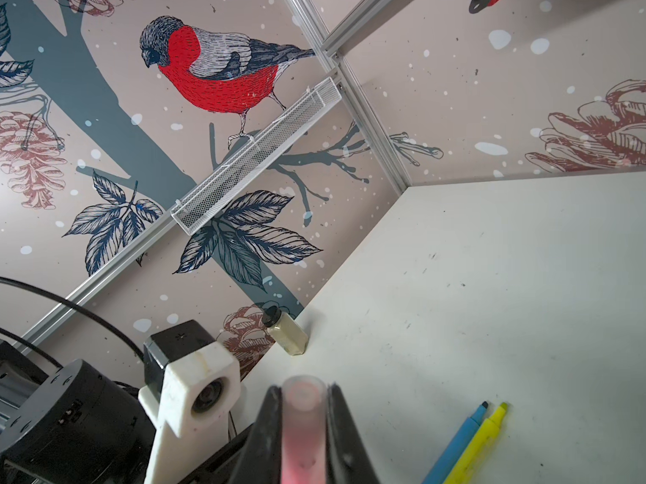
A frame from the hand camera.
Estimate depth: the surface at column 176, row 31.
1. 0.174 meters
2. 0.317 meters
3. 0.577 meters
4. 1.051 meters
3. 0.577 meters
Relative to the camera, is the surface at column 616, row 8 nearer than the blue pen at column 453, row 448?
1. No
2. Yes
1. No
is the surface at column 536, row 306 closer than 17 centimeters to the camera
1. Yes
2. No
2. No
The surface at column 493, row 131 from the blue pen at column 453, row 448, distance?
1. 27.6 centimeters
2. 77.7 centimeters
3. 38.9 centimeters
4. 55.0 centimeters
4. 55.0 centimeters
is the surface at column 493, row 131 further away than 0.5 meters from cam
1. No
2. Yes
2. Yes
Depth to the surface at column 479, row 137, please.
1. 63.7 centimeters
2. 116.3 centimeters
1. 63.7 centimeters
